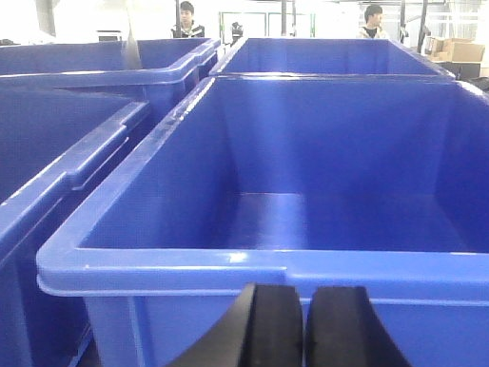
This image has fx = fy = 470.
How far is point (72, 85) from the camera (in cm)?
53.7
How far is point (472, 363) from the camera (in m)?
0.250
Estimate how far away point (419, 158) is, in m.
0.668
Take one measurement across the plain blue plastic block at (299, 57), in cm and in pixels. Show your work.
Actual size: about 34.3 cm
Endpoints: (225, 56), (426, 59)
Size in pixels = sqrt((426 - 225)^2 + (59 - 56)^2) = 201 px
